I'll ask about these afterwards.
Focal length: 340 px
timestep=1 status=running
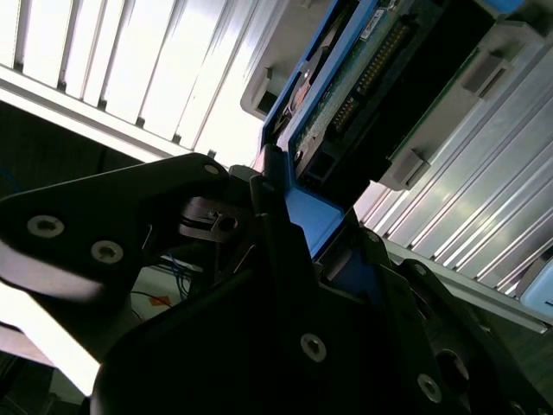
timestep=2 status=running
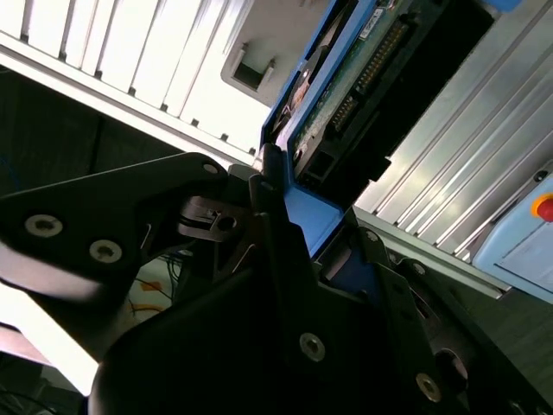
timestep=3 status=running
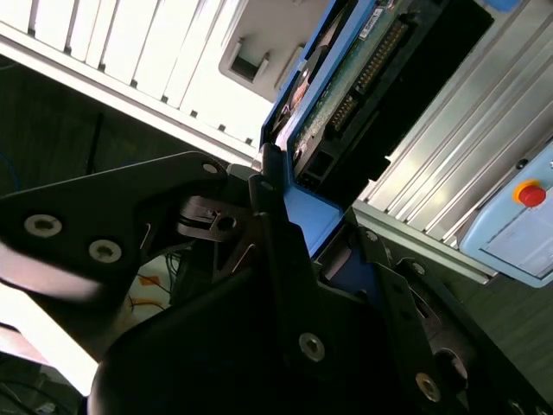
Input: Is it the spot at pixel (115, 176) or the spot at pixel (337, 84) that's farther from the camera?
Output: spot at pixel (337, 84)
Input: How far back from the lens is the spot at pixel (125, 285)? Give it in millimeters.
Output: 69
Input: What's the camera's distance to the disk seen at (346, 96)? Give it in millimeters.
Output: 121
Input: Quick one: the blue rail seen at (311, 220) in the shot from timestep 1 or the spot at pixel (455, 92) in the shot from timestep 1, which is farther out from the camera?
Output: spot at pixel (455, 92) in the shot from timestep 1
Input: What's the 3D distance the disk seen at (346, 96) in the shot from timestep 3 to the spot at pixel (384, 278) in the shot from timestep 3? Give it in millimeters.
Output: 64
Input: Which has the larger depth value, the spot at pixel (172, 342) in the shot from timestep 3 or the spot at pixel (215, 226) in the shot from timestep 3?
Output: spot at pixel (215, 226) in the shot from timestep 3
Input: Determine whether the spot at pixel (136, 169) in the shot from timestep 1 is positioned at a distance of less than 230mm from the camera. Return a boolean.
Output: True
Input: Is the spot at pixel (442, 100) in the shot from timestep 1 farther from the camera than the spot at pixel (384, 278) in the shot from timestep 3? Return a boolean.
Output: True
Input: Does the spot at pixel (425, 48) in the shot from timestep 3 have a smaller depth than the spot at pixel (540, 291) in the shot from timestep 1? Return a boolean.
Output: True
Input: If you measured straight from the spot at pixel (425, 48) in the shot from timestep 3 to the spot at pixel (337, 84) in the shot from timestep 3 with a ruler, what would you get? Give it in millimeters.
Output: 36
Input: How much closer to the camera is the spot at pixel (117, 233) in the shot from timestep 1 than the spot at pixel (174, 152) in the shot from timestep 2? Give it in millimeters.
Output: 1245
